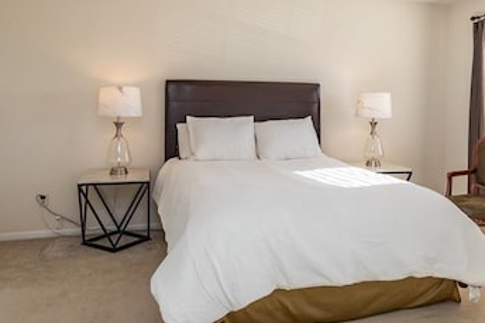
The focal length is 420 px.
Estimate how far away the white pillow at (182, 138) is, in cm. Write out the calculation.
Edge pixels: (180, 122), (185, 159)
Physical size: about 36.5 cm
Size in the image = sqrt((185 - 180)^2 + (159 - 122)^2) = 37 px
Distance = focal length * physical size / size in the image = 420 * 36.5 / 37 = 414.3 cm
